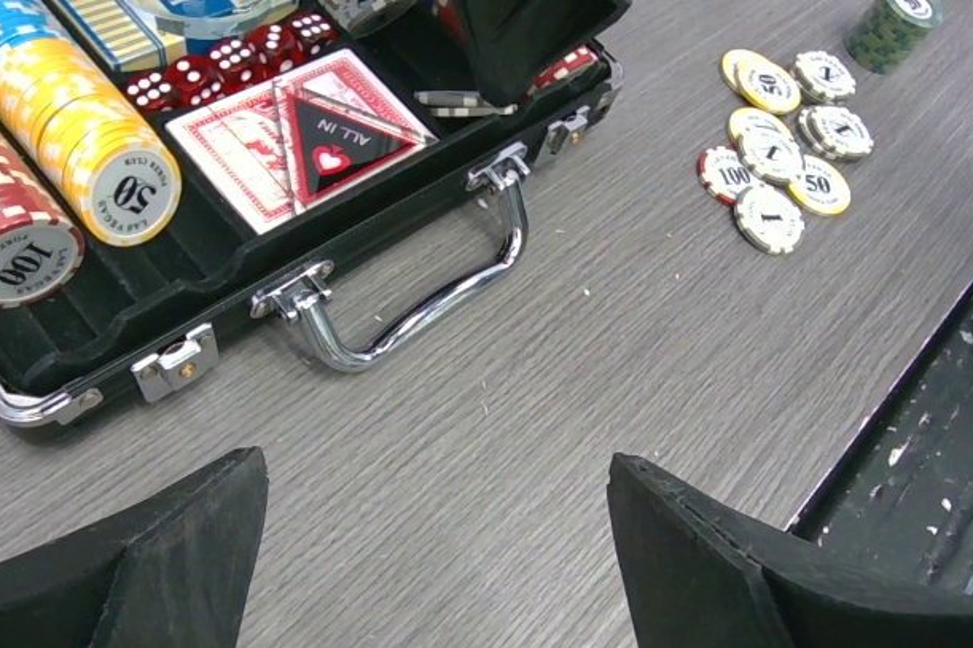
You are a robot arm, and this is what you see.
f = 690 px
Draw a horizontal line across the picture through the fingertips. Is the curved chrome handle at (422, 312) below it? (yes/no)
no
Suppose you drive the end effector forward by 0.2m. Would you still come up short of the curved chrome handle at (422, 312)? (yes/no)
no
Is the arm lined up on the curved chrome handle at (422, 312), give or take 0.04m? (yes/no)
no
